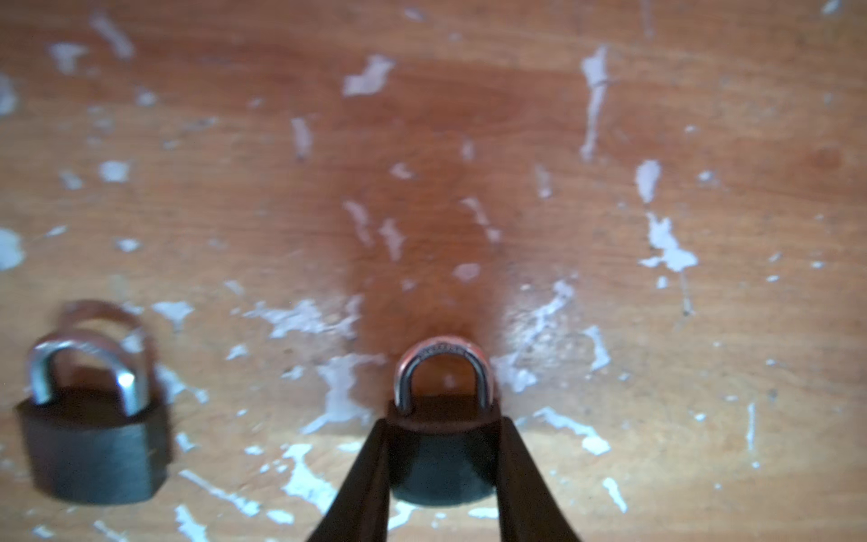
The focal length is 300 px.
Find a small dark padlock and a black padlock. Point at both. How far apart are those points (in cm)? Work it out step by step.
Small dark padlock: at (444, 430), depth ~ 8.2 cm
Black padlock: at (97, 441), depth ~ 8.2 cm
Offset in the image plane ~ 9.4 cm
Depth offset = 8.2 - 8.2 = 0.0 cm
Distance = sqrt(offset in the image plane**2 + depth offset**2) = sqrt(9.4**2 + 0.0**2) = 9.4 cm
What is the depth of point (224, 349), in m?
0.089
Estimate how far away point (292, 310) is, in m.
0.086
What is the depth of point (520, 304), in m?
0.088
